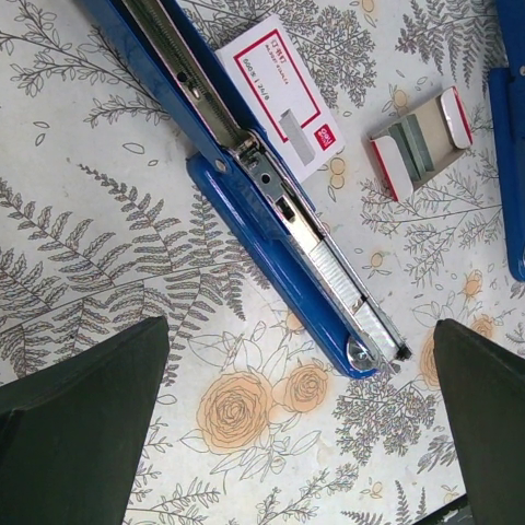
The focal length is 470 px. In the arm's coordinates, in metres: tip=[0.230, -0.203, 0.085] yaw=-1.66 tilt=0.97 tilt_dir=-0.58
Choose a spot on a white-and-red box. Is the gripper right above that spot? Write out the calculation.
White-and-red box: pixel (263, 60)
Spot straight below the gripper: (206, 299)
Offset right in the picture ≈ 0.021 m
Offset up in the picture ≈ 0.106 m
Picture right, in the arm's axes = (cos(yaw), sin(yaw)) = (cos(-1.66), sin(-1.66)) = (-0.089, -0.996)
Picture up, in the arm's axes = (-sin(yaw), cos(yaw)) = (0.996, -0.089)
Move = offset right * picture right + offset up * picture up = 0.021 * (-0.089, -0.996) + 0.106 * (0.996, -0.089) = (0.104, -0.030) m
Target = tip + move = (0.230, -0.203) + (0.104, -0.030) = (0.334, -0.233) m
Length of the move = sqrt(0.104^2 + (-0.030)^2) = 0.108 m
Lined up (within 0.02 m)? 0.108 >= 0.02, so no
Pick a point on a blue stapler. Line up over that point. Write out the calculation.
Blue stapler: pixel (240, 174)
Spot straight below the gripper: (206, 299)
Offset right in the picture ≈ 0.002 m
Offset up in the picture ≈ 0.053 m
Picture right, in the arm's axes = (cos(yaw), sin(yaw)) = (cos(-1.66), sin(-1.66)) = (-0.089, -0.996)
Picture up, in the arm's axes = (-sin(yaw), cos(yaw)) = (0.996, -0.089)
Move = offset right * picture right + offset up * picture up = 0.002 * (-0.089, -0.996) + 0.053 * (0.996, -0.089) = (0.053, -0.007) m
Target = tip + move = (0.230, -0.203) + (0.053, -0.007) = (0.283, -0.210) m
Length of the move = sqrt(0.053^2 + (-0.007)^2) = 0.053 m
Already lined up (within 0.02 m)? 0.053 >= 0.02, so no
